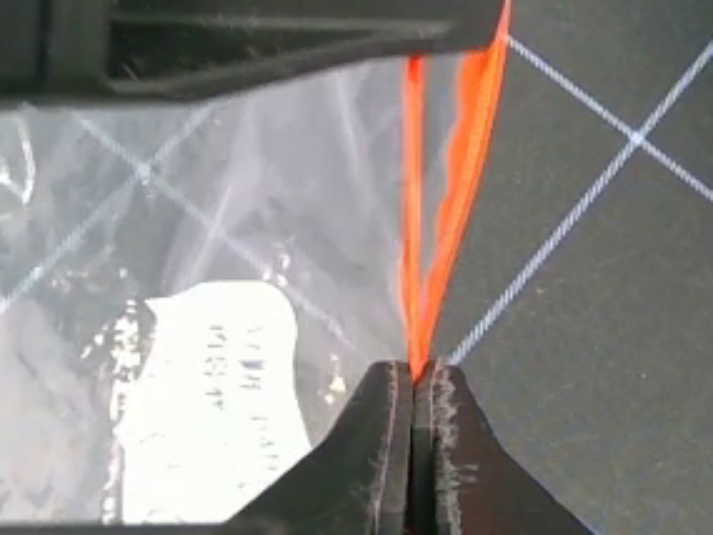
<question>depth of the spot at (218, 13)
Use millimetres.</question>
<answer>107 millimeters</answer>
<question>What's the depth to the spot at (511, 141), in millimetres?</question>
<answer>298 millimeters</answer>
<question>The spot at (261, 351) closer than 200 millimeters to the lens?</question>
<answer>no</answer>
